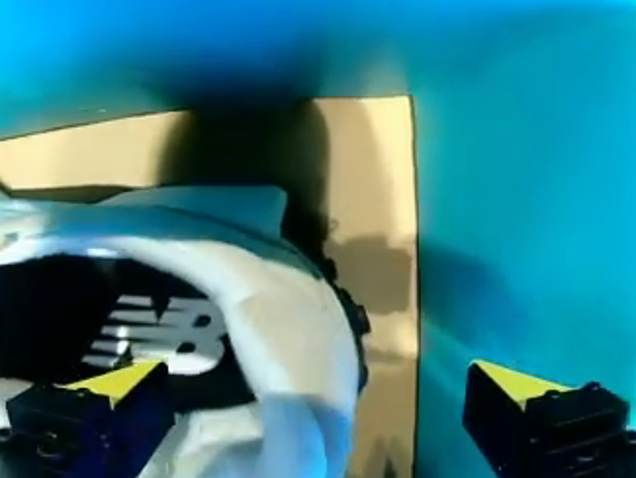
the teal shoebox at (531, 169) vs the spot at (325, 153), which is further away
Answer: The spot at (325, 153)
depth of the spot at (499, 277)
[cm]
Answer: 13.3 centimetres
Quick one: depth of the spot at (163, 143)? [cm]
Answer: 16.6 centimetres
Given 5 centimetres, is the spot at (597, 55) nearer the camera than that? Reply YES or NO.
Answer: NO
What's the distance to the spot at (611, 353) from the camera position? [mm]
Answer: 83 millimetres
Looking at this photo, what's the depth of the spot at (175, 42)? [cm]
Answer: 8.5 centimetres
